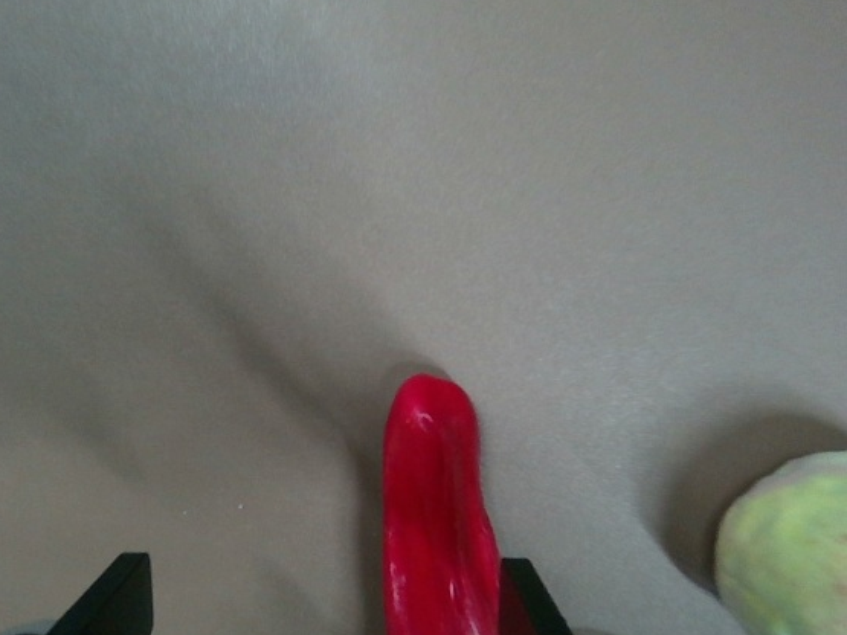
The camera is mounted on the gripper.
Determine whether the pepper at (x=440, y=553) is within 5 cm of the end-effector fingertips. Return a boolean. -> True
